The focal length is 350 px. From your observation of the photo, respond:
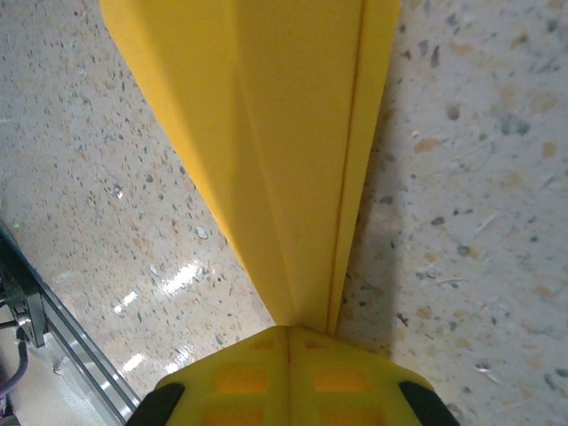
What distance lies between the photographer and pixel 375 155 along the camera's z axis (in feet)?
0.215

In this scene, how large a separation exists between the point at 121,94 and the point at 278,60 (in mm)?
72

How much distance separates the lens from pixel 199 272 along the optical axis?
0.379ft

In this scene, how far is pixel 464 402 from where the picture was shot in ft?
0.220

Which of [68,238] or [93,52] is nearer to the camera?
[93,52]

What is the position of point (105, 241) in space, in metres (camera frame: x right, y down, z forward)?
(-0.084, 0.012, 0.161)

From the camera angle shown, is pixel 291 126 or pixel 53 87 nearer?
pixel 291 126

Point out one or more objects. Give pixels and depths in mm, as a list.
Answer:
- paper (284,133): 76 mm

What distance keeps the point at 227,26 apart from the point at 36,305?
296 mm

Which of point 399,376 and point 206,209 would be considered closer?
point 399,376

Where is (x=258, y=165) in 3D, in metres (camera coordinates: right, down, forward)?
(-0.006, -0.012, 0.083)

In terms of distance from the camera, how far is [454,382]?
6.7cm

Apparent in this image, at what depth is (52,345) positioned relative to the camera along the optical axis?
0.289m

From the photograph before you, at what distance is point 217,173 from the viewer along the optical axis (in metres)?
0.095

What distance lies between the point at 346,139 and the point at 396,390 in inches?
1.83

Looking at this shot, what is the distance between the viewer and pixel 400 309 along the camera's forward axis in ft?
0.232

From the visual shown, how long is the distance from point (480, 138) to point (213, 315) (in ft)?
0.313

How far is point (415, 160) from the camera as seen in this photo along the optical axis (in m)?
0.061
